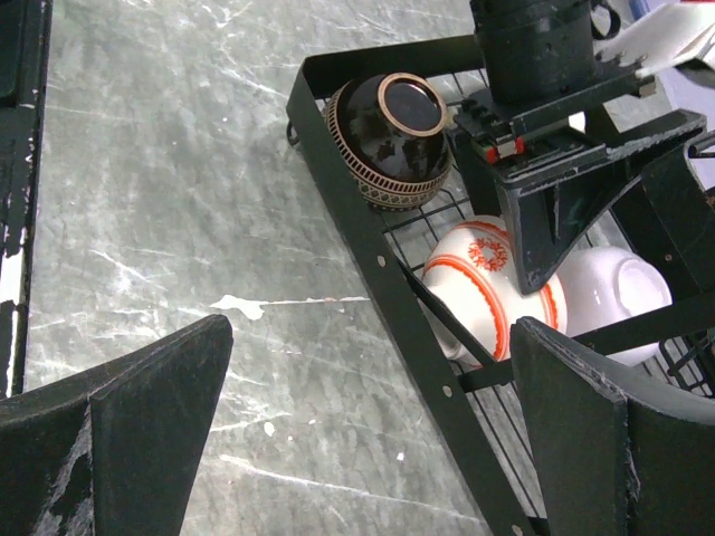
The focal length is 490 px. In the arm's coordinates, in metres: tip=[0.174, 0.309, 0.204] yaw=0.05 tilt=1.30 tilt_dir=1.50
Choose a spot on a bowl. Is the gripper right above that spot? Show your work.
Bowl: pixel (384, 112)
Going straight down, the gripper lands at: (263, 403)
Error right in the picture ≈ 0.048 m
Error up in the picture ≈ 0.185 m
Picture right, in the arm's axes = (cos(yaw), sin(yaw)) = (cos(0.05), sin(0.05)) = (0.999, 0.050)
Picture up, in the arm's axes = (-sin(yaw), cos(yaw)) = (-0.050, 0.999)
Move = error right · picture right + error up · picture up = 0.048 · (0.999, 0.050) + 0.185 · (-0.050, 0.999) = (0.039, 0.187) m
Goal = tip + move = (0.174, 0.309) + (0.039, 0.187) = (0.213, 0.496) m
Distance to move = √(0.039² + 0.187²) = 0.191 m
Lined up (within 0.02 m)? 0.191 ≥ 0.02, so no
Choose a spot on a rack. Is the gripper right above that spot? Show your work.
Rack: pixel (674, 228)
Going straight down, the gripper lands at: (263, 403)
Error right in the picture ≈ 0.100 m
Error up in the picture ≈ 0.037 m
Picture right, in the arm's axes = (cos(yaw), sin(yaw)) = (cos(0.05), sin(0.05)) = (0.999, 0.050)
Picture up, in the arm's axes = (-sin(yaw), cos(yaw)) = (-0.050, 0.999)
Move = error right · picture right + error up · picture up = 0.100 · (0.999, 0.050) + 0.037 · (-0.050, 0.999) = (0.098, 0.042) m
Goal = tip + move = (0.174, 0.309) + (0.098, 0.042) = (0.272, 0.351) m
Distance to move = √(0.098² + 0.042²) = 0.107 m
Lined up (within 0.02 m)? 0.107 ≥ 0.02, so no
